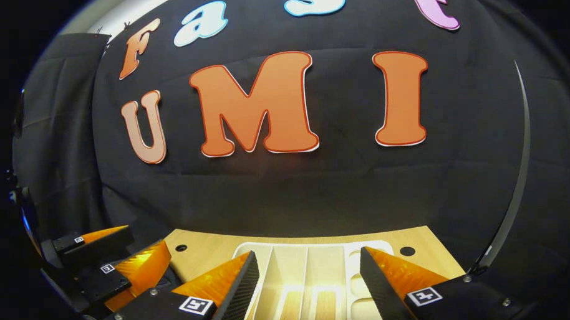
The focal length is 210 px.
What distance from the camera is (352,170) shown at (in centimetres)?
52.6

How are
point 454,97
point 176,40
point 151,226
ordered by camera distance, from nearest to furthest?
point 454,97
point 176,40
point 151,226

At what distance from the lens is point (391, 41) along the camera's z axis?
39.8 centimetres

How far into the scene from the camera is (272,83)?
0.481 metres

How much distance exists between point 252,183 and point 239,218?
0.574ft

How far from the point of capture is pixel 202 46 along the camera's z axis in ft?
1.613

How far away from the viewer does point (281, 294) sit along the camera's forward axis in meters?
0.416

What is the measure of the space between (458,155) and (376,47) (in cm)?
44.8

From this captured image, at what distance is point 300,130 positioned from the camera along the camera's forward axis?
51.0 centimetres

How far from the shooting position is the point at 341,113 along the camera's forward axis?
0.483 metres

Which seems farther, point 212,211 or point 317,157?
point 212,211

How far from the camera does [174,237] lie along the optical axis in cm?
75.5

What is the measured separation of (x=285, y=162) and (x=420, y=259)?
53.2 centimetres

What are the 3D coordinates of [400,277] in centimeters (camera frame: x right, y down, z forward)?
(7.0, 8.2, 8.8)

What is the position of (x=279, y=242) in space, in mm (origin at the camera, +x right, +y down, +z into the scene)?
(-23, 334, 660)

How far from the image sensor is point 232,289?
94 millimetres

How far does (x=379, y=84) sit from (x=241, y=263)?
51.9cm

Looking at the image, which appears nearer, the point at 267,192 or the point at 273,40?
the point at 273,40

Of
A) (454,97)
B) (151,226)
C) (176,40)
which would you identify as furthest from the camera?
(151,226)

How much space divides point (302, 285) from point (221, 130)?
53.6cm

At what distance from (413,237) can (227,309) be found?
0.710 metres

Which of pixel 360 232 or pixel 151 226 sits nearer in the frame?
pixel 360 232

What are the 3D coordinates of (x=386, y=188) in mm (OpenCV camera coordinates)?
(297, 93, 528)
